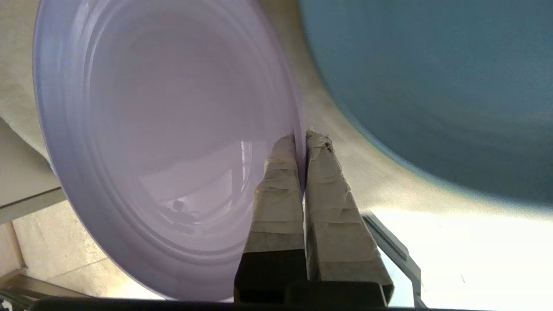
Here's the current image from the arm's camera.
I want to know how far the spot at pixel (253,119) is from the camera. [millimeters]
Approx. 167 mm.
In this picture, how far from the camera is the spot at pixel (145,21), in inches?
Approx. 6.5 in.
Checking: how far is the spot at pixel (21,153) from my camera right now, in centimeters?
Approx. 27.1 cm.
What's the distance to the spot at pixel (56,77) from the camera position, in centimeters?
Approx. 18.1 cm.
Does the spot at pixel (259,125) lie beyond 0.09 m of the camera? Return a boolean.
True
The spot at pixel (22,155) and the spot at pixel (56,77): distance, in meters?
Approx. 0.148 m.
